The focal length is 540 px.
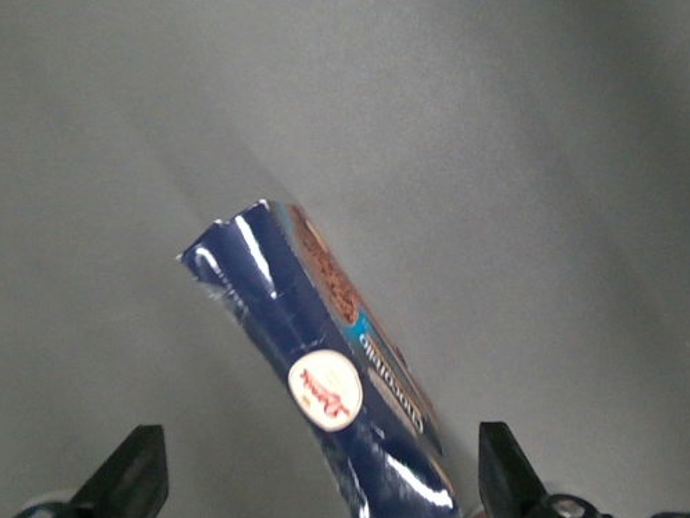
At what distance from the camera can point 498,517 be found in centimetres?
12.3

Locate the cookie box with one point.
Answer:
(326, 388)

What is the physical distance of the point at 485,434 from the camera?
137 mm

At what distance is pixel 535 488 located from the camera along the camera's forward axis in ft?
0.372

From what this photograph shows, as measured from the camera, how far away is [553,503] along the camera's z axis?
0.104m
